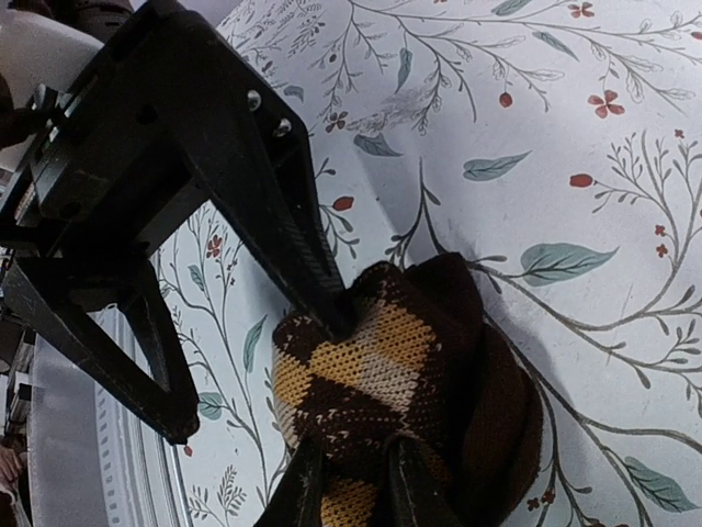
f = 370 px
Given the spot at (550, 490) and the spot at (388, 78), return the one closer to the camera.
The spot at (550, 490)
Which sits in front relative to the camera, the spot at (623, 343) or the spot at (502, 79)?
The spot at (623, 343)
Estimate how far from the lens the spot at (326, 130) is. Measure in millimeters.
179 millimeters
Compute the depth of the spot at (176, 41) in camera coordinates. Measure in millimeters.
66 millimeters
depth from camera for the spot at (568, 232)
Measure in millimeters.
101 millimeters
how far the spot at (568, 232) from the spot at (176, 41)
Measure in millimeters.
117 millimeters
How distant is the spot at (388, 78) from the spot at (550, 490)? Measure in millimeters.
179 millimeters
